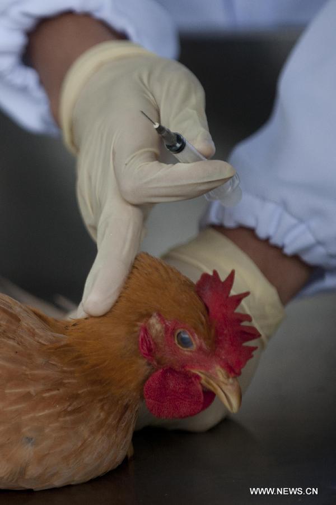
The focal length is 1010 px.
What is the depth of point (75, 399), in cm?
60.3
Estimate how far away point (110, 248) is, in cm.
63.1
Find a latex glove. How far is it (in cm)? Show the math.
Position in the image: (130, 151)
Edges: (103, 312), (141, 47)
Apparent size = √((141 - 103)² + (312 - 47)²) = 268 px
True size ≈ 17.7 cm
Distance = focal length · true size / apparent size = 1010 · 17.7 / 268 = 66.7 cm
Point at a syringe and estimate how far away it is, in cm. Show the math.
Position in the image: (194, 155)
Edges: (141, 110), (237, 202)
Apparent size = √((237 - 141)² + (202 - 110)²) = 133 px
True size ≈ 8.1 cm
Distance = focal length · true size / apparent size = 1010 · 8.1 / 133 = 61.5 cm
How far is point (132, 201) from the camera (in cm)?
63.9
